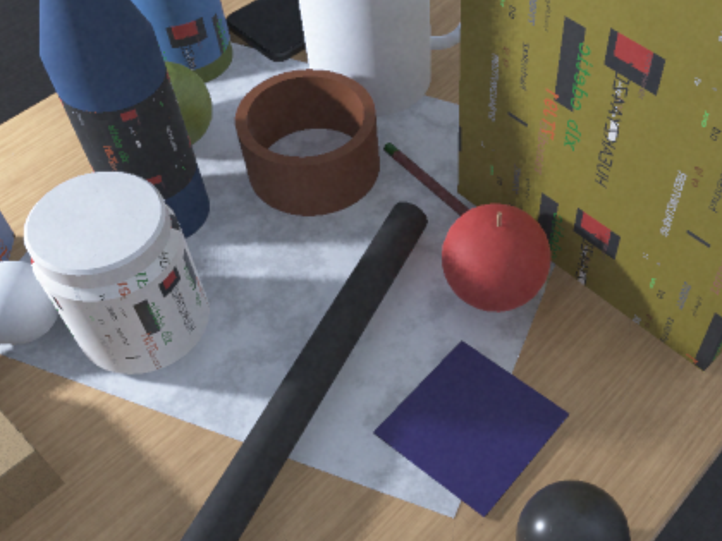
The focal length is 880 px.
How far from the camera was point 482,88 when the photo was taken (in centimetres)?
51.3

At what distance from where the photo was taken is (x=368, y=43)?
0.604 meters

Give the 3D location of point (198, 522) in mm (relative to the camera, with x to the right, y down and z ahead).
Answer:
(-80, 127, 451)

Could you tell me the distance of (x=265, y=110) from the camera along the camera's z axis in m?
0.620

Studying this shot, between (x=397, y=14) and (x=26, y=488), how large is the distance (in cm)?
36.2

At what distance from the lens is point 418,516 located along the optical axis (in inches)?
18.38

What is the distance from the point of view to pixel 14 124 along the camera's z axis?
67.5 centimetres

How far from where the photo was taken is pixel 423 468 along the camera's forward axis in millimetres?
480

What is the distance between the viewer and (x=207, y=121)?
2.060ft

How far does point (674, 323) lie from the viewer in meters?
0.498

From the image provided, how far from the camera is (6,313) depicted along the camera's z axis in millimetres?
521

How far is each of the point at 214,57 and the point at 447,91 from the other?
0.175 meters

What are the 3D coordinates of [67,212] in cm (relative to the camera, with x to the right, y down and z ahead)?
(-15.0, -3.0, 48.4)

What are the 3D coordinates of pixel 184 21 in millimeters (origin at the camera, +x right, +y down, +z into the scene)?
(-120, -173, 645)
